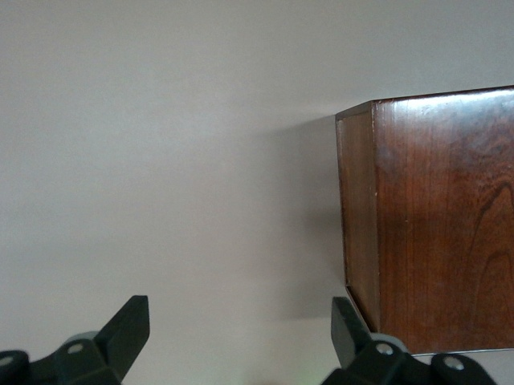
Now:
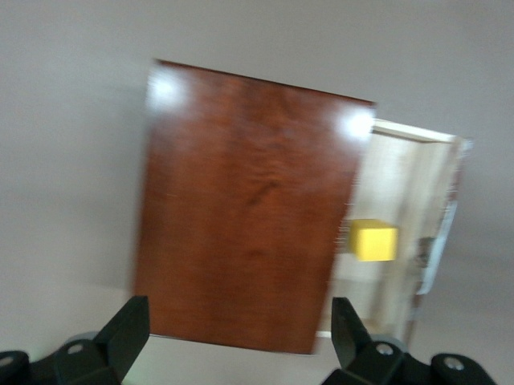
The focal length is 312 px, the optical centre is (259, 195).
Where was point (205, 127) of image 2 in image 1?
[427, 149]
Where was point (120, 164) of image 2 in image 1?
[282, 203]
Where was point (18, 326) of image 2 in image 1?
[220, 373]
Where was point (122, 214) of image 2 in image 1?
[293, 249]
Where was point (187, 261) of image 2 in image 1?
[430, 279]
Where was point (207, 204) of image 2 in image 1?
[442, 220]
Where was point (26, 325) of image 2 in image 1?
[226, 370]
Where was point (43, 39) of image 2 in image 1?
[194, 110]
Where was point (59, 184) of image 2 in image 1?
[231, 236]
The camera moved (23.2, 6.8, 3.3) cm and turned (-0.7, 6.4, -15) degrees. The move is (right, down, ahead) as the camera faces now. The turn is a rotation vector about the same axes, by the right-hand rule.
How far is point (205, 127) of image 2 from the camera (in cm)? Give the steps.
In image 1: (427, 149)
Lens distortion: small
Without the rotation = (427, 149) rotated by (0.7, -6.4, 15) degrees = (391, 186)
Parallax in x = 391 − 205 = 186 px
Pixels from centre = 391 − 259 = 132 px
Depth = (focal length × move right − pixels from centre × move ahead) / parallax = (312 × 23.2 − 132 × 3.3) / 186 = (7238.4 − 435.6) / 186 = 6802.8 / 186 = 36.6 cm
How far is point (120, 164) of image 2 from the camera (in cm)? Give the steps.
In image 1: (282, 203)
Lens distortion: small
Without the rotation = (282, 203) rotated by (0.7, -6.4, 15) degrees = (245, 200)
Parallax in x = 245 − 120 = 125 px
Pixels from centre = 245 − 259 = -14 px
Depth = (focal length × move right − pixels from centre × move ahead) / parallax = (312 × 23.2 − (-14) × 3.3) / 125 = (7238.4 − (-46.2)) / 125 = 7284.6 / 125 = 58.3 cm
